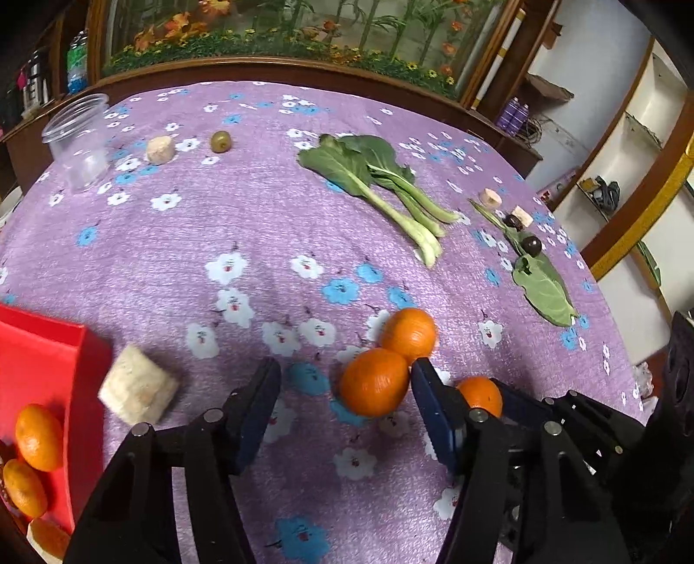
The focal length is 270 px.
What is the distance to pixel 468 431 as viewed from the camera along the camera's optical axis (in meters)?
0.072

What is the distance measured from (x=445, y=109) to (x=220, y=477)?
4.836ft

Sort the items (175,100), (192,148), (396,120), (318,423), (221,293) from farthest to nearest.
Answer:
(396,120)
(175,100)
(192,148)
(221,293)
(318,423)

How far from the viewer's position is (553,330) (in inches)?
8.39

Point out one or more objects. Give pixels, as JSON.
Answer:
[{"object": "red tray", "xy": [52, 360]}]

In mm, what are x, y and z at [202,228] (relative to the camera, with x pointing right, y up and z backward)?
(-102, 45, -165)

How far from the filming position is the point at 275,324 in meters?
0.143

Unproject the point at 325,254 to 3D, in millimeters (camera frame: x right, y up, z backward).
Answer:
(-14, 26, -180)

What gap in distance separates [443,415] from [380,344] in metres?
0.075

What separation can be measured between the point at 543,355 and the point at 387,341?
0.546 feet

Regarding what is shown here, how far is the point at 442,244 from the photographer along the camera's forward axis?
0.739 ft

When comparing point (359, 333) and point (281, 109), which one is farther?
point (281, 109)

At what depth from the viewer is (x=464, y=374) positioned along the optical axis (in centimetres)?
15.6

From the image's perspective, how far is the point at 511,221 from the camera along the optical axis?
288mm

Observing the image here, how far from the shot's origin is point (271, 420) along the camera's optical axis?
115 mm

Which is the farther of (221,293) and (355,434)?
(221,293)

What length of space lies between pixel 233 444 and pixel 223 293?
0.098m

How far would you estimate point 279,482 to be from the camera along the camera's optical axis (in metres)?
0.098
